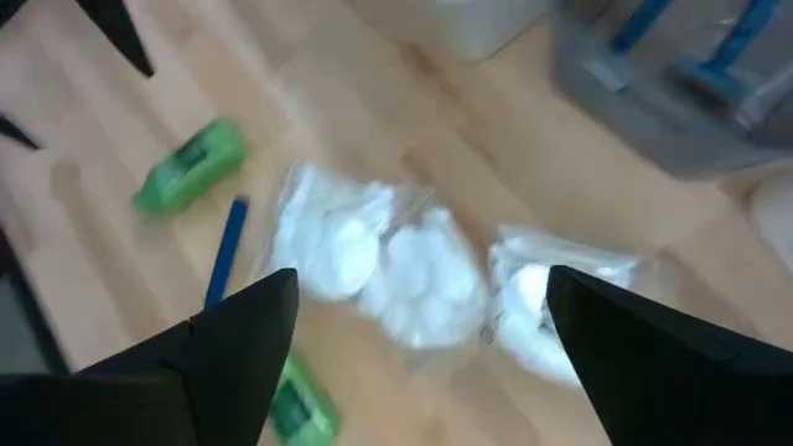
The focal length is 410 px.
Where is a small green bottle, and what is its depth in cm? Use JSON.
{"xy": [182, 175], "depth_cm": 30.4}
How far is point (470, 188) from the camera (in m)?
0.273
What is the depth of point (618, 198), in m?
0.249
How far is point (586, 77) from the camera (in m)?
0.223
